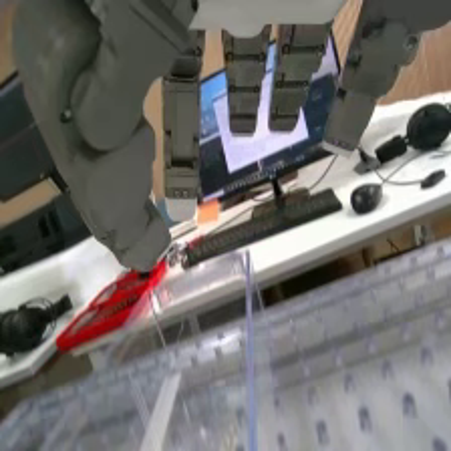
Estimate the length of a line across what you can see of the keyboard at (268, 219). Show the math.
Actual span ≈ 45.5 cm
Edges: (187, 250), (334, 195)
Span in the image = sqrt((334 - 187)^2 + (250 - 195)^2) = 157 px
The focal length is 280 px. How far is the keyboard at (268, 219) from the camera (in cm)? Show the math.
Depth = focal length * actual span / span in the image = 280 * 45.5 / 157 = 81.1 cm
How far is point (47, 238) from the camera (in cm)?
93.3
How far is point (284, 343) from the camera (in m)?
0.238
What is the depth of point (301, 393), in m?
0.189
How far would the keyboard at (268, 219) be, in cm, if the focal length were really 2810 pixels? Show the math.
Depth = focal length * actual span / span in the image = 2810 * 45.5 / 157 = 814.4 cm
